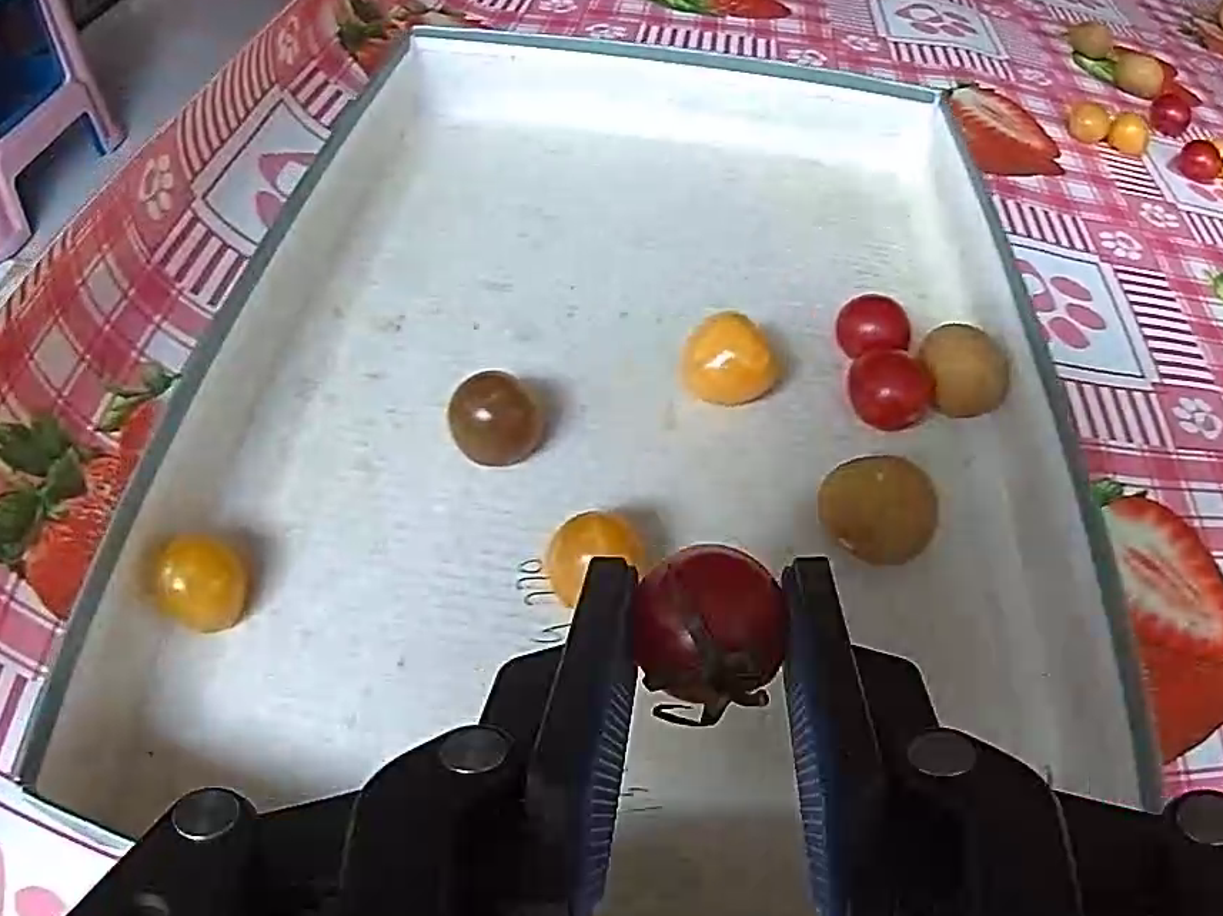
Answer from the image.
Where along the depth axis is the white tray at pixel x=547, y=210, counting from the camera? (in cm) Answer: 28.7 centimeters
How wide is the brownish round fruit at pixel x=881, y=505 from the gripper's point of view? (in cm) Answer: 2.8 centimeters
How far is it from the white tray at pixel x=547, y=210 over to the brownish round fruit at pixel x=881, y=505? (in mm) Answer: 156 millimeters
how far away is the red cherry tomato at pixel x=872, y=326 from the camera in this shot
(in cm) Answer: 24.0 centimeters
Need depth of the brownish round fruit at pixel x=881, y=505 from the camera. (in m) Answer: 0.191 meters
